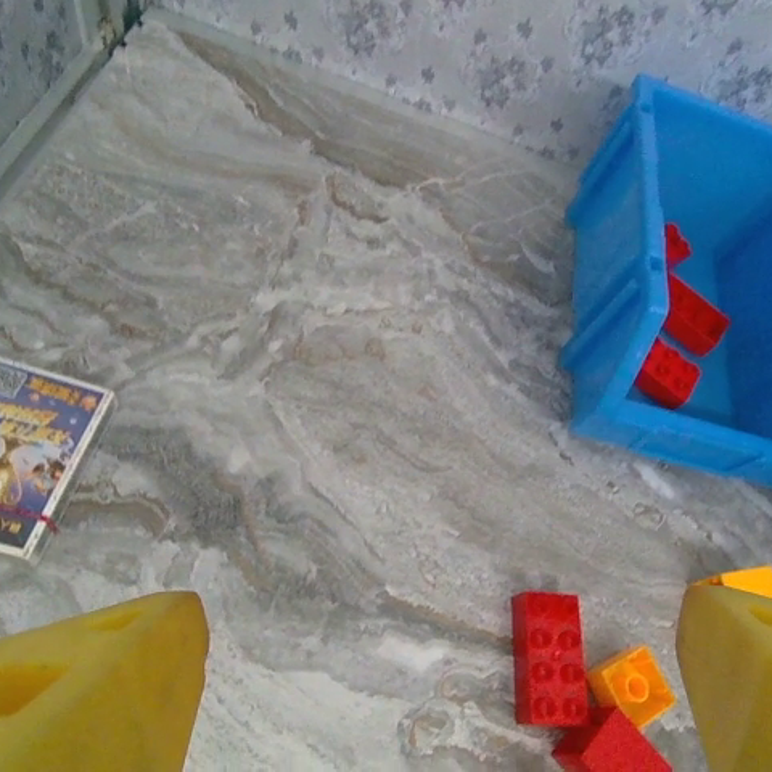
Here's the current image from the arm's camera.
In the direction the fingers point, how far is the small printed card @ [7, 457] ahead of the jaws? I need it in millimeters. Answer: 178
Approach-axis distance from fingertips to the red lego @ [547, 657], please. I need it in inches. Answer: 6.4
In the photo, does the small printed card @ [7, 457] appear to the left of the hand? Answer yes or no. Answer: yes
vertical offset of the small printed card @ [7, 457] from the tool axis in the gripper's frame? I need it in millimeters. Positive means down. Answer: 83
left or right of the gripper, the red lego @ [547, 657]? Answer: right
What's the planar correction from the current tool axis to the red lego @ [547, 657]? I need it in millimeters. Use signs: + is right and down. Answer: [56, 191]
